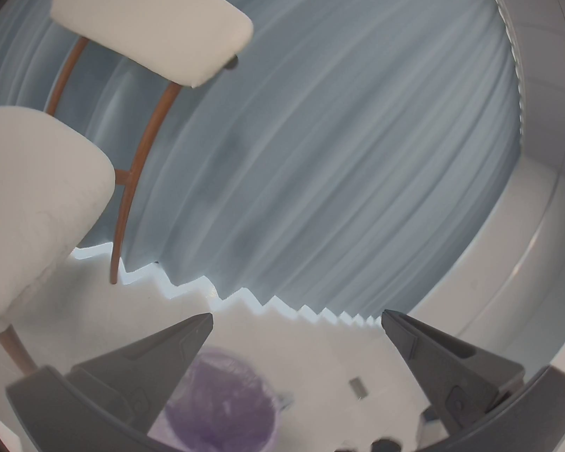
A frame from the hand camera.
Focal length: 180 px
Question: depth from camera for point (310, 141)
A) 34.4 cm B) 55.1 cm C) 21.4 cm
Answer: B) 55.1 cm

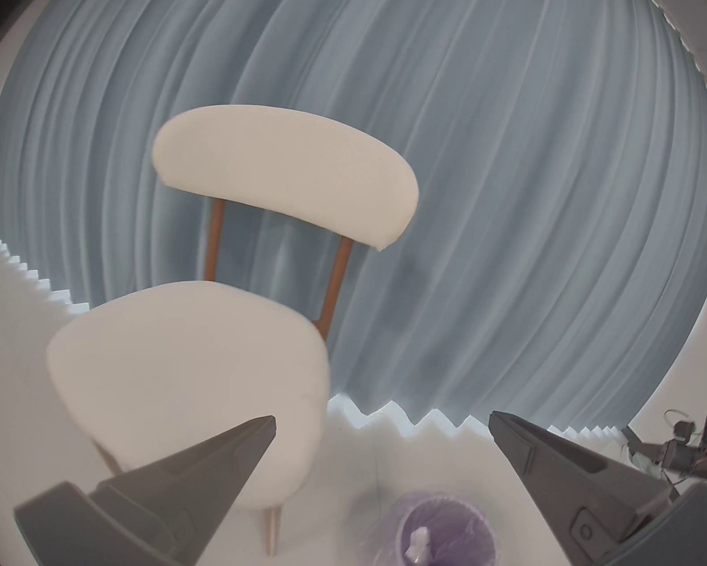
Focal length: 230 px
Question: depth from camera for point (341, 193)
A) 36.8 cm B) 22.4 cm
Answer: A) 36.8 cm

